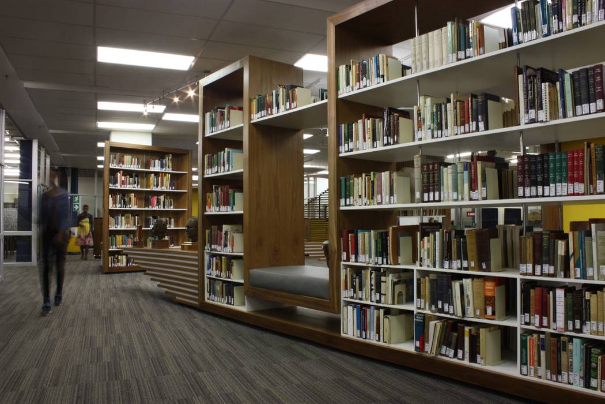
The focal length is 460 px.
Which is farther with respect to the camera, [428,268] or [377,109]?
[377,109]

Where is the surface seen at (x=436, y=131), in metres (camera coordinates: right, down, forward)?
(0.95, -0.50, 3.28)

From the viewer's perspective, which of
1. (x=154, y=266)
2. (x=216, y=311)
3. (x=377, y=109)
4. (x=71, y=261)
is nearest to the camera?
(x=377, y=109)

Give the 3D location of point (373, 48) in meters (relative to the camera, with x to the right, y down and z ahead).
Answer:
(0.65, -1.42, 4.27)

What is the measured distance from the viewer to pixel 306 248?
14.6m

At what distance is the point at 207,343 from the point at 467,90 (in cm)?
314

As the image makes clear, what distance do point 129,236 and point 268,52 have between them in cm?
593

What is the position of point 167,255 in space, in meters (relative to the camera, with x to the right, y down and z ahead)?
(-1.86, 0.74, 6.37)

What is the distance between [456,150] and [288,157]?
6.83 feet

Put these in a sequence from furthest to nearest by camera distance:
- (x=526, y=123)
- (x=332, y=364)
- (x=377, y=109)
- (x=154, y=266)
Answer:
(x=154, y=266) → (x=377, y=109) → (x=332, y=364) → (x=526, y=123)

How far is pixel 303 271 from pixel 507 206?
210 centimetres

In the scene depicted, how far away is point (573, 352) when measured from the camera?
2.54 m

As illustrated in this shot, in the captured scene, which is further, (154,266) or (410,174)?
(154,266)

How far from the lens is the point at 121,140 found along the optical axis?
1170cm

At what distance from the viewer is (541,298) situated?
2670 millimetres

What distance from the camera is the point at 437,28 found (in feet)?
13.4

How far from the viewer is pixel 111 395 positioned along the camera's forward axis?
116 inches

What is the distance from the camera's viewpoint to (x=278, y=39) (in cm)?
615

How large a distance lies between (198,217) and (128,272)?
5223 mm

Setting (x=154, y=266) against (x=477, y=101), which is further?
(x=154, y=266)

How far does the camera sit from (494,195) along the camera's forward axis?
3014 millimetres

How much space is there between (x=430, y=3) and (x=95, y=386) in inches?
144

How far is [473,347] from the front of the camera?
2986 millimetres
